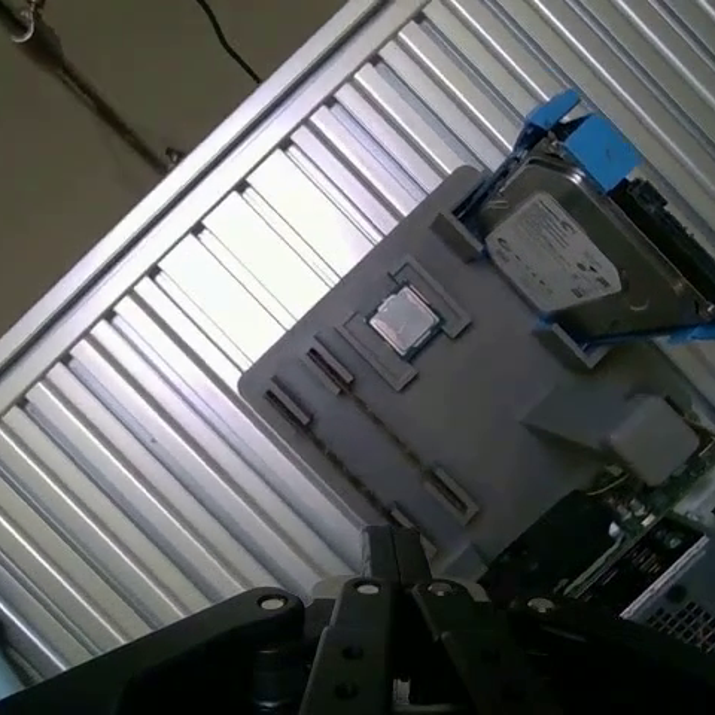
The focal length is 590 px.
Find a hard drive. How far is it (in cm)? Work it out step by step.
Position in the image: (572, 268)
Edges: (514, 168), (674, 328)
Size in the image = √((674 − 514)² + (328 − 168)²) = 226 px
Real size ≈ 10.0 cm
Distance = focal length × real size ÷ size in the image = 590 × 10.0 ÷ 226 = 26.1 cm
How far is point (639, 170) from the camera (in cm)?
38.1
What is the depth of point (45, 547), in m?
0.377
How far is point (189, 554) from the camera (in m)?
0.378
